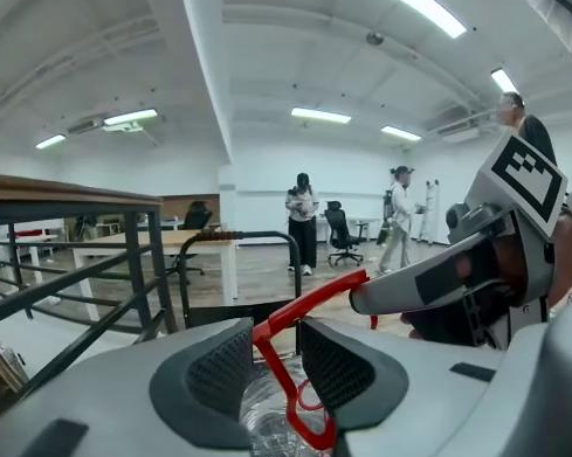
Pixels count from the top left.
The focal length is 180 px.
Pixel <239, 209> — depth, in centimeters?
432.4 cm.
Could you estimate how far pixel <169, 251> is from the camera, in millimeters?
936 mm.
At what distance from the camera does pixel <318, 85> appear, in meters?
2.929 m.
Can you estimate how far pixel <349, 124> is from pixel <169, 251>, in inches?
199.0 in.
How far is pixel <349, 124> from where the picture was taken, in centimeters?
427.0 cm.
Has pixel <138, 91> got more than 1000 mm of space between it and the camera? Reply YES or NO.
YES.
